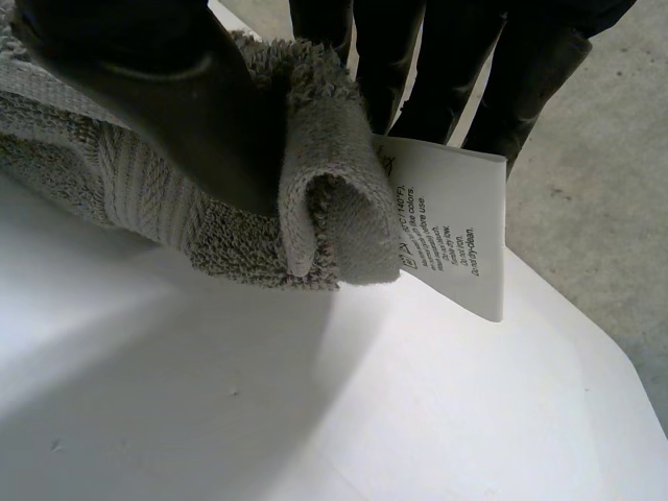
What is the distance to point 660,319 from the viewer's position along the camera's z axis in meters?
0.58

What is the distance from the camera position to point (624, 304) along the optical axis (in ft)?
1.95

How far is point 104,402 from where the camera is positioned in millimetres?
134

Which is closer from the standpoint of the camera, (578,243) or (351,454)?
(351,454)

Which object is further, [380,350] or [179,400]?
[380,350]

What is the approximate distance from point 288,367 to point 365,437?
0.156ft

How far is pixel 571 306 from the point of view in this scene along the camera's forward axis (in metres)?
0.60

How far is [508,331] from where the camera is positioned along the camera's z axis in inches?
14.88

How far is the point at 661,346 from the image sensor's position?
1.935ft

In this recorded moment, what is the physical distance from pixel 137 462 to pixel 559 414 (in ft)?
1.02

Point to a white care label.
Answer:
(450,229)

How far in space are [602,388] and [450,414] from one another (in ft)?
0.94

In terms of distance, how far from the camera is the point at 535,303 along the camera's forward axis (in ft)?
1.64

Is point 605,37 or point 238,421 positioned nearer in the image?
point 238,421

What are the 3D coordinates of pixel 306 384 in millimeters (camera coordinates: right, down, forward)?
(-11, 64, 191)

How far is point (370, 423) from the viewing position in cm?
19.5

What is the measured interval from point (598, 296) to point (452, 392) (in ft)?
1.57

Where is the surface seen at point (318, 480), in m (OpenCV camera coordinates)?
(-0.004, 0.090, 0.157)
